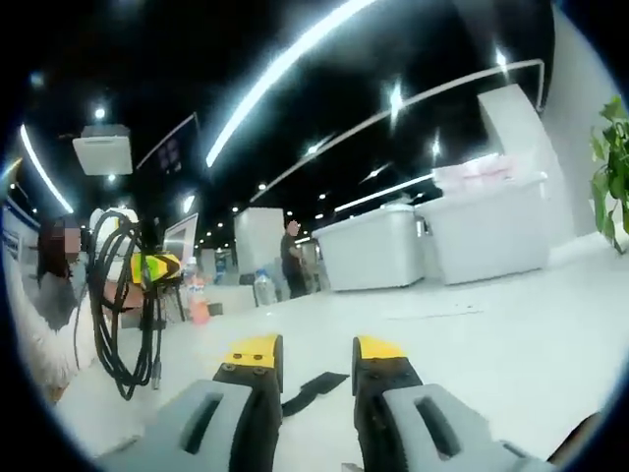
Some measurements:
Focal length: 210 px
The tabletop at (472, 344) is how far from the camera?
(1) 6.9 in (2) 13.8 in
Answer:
(1) 6.9 in
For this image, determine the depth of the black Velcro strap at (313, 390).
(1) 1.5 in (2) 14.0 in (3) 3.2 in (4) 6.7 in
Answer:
(4) 6.7 in
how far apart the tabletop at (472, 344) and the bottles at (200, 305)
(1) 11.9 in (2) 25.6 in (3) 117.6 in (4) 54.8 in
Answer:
(2) 25.6 in
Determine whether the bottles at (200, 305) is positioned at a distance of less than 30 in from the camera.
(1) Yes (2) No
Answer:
(1) Yes
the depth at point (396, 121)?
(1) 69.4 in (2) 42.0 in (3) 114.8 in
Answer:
(3) 114.8 in
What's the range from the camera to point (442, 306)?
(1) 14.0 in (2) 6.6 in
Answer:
(1) 14.0 in
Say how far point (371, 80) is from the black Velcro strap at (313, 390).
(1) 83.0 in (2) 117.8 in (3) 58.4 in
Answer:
(2) 117.8 in
